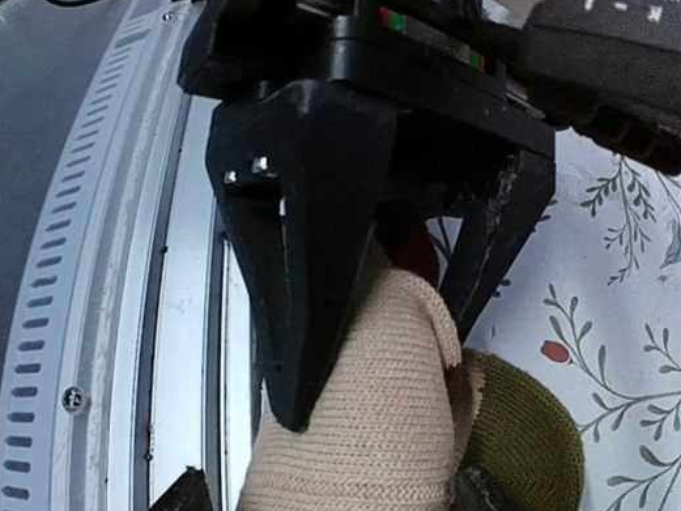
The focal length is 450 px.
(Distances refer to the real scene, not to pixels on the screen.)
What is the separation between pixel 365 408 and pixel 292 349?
0.02 metres

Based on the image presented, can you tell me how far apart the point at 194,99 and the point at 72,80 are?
0.13 meters

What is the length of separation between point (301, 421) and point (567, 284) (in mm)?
109

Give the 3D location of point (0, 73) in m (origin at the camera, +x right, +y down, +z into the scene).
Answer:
(-0.334, -0.182, 0.326)

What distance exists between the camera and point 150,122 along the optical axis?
0.23 meters

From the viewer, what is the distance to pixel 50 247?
19.3 centimetres

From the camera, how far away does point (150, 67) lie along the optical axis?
0.26 meters

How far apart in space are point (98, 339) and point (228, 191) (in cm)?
10.0

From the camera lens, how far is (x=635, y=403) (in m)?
0.12

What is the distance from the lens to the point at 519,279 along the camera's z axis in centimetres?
15.3

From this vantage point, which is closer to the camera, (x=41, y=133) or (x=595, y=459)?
(x=595, y=459)

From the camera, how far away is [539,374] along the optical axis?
0.14 m

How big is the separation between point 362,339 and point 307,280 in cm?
2.2

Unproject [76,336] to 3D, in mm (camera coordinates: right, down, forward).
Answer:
(-112, 34, 165)

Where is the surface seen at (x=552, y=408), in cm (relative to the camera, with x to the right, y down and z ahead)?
(5.3, 3.8, 9.9)

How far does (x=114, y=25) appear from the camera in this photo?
31.0 cm

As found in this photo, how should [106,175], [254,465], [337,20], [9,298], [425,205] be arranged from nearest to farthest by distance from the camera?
1. [337,20]
2. [254,465]
3. [425,205]
4. [9,298]
5. [106,175]

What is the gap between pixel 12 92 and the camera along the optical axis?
294mm

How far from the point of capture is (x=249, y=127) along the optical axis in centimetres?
9.2

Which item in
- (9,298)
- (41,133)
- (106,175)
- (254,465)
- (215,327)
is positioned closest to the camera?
(254,465)

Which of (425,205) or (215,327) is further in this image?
(215,327)

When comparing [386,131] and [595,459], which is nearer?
[386,131]

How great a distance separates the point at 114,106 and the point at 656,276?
299 millimetres
